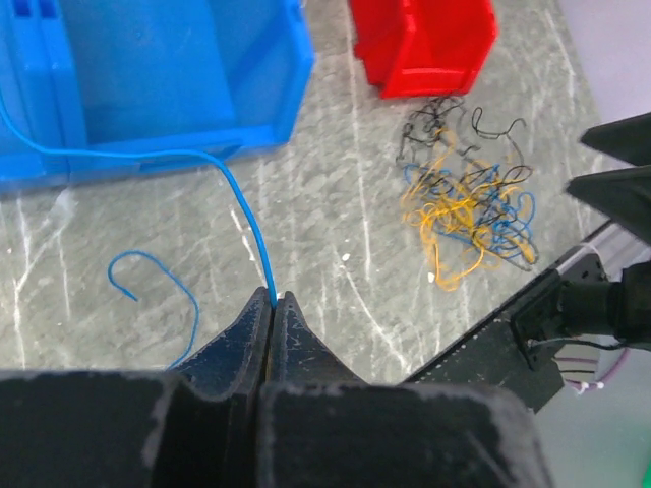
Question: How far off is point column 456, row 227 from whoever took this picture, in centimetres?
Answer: 48.9 cm.

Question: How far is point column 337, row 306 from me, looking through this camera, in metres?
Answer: 0.399 m.

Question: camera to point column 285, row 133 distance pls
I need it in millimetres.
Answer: 321 mm.

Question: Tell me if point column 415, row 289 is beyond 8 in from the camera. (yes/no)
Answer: Yes.

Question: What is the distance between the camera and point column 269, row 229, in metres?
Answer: 0.372 m.

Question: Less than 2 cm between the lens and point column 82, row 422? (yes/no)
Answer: No.

